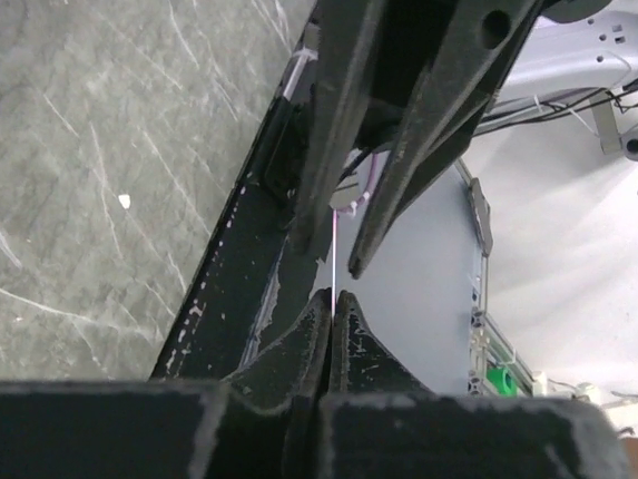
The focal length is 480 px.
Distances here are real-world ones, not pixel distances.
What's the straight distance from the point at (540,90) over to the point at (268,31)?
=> 28.6 cm
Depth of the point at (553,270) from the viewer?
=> 136.0 cm
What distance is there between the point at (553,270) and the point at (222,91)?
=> 122.3 cm
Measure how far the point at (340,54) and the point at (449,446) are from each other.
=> 12.2 cm
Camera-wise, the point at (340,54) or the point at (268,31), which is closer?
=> the point at (340,54)
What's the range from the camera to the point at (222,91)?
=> 44.4 cm
